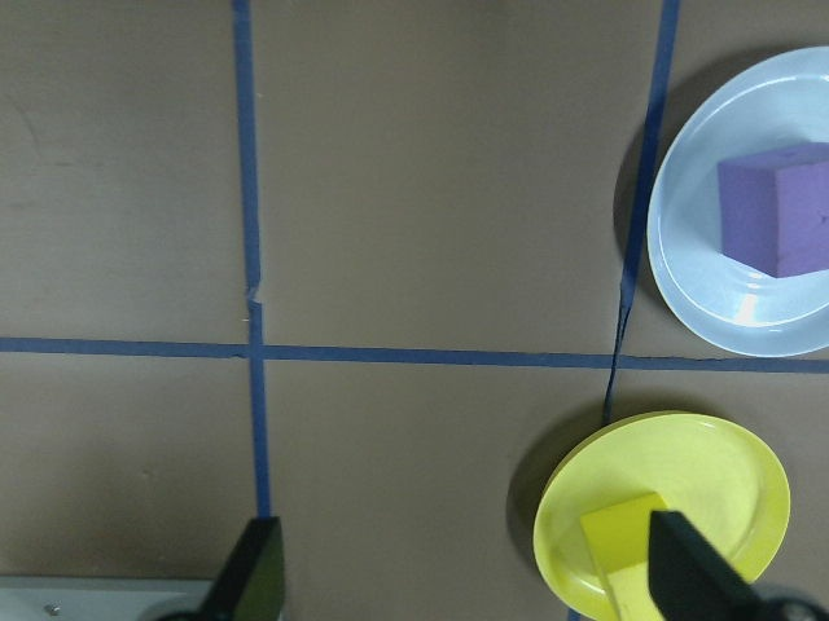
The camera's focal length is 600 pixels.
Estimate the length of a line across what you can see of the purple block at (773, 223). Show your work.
Physical span ≈ 7.4 cm
Opposite edges: (773, 150), (773, 274)
Apparent span = 274 - 150 = 124 px
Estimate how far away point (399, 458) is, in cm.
42.9
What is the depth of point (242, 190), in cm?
36.5
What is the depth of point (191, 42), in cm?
33.8
